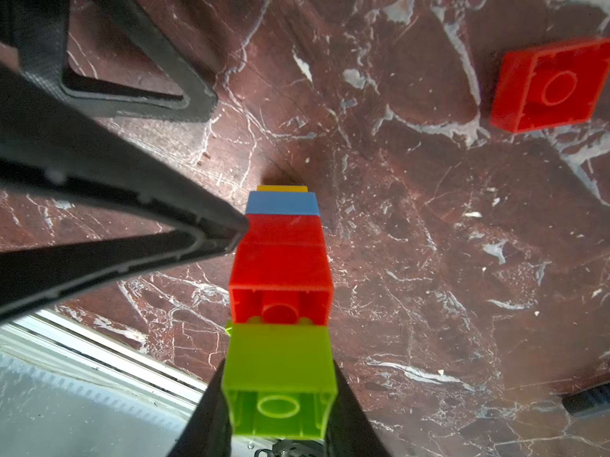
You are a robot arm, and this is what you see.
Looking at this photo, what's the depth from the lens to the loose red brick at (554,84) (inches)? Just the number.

5

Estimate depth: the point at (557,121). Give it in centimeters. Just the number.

13

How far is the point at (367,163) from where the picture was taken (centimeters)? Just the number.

16

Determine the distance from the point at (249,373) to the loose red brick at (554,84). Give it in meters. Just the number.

0.17

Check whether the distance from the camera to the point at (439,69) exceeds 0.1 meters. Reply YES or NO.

YES.

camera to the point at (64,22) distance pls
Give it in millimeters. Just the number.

82

